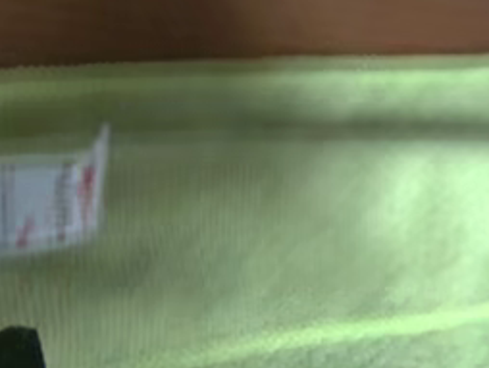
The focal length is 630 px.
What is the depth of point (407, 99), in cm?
21.5
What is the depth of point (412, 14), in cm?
22.7
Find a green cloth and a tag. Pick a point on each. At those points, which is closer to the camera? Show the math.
Green cloth: at (374, 210), depth: about 19.4 cm
Tag: at (33, 191), depth: about 16.0 cm
Comparison: 16.0 < 19.4
Closer to the camera: tag
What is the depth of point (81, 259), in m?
0.160
